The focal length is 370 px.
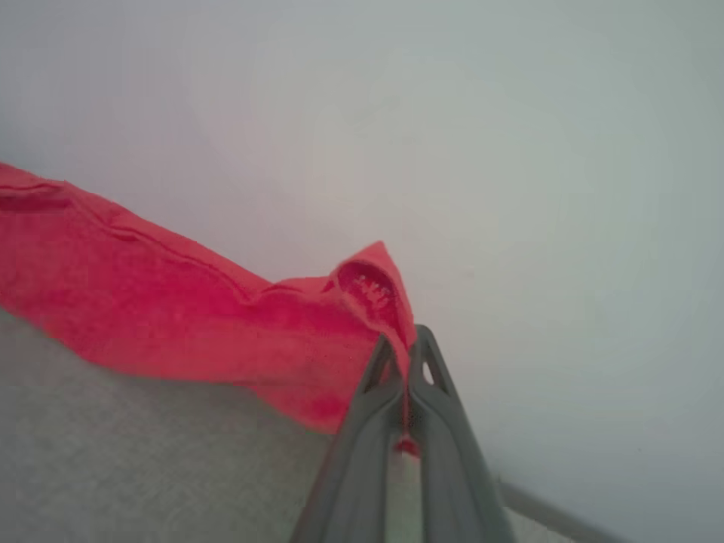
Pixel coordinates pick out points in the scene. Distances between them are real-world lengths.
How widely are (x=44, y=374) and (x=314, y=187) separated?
15.4cm

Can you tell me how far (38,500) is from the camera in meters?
0.125

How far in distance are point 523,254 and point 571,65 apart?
3.86 inches

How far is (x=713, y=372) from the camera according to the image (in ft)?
0.632

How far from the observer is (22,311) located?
0.177 m

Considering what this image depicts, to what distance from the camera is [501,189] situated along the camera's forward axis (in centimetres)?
18.3

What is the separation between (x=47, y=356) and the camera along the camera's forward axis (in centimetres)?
16.6

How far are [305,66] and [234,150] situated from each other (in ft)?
0.232

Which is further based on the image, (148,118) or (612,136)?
(148,118)

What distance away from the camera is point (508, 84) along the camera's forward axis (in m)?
0.188

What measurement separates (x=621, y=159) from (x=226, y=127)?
217 millimetres

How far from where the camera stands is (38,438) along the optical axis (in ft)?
0.458

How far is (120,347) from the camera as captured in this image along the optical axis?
0.173 m

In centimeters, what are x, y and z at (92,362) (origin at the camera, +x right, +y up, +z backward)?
(-11.6, -3.9, -17.0)

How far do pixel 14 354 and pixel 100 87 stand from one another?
19.4 centimetres

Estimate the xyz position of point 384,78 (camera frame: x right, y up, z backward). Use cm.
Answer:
(1.2, 10.5, -20.1)

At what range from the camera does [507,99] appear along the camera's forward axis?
7.35 inches

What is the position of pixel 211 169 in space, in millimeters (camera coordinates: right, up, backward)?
(-102, 70, -264)

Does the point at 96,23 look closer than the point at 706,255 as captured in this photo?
No

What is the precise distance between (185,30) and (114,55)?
0.164 feet

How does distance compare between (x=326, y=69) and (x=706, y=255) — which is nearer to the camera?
(x=706, y=255)
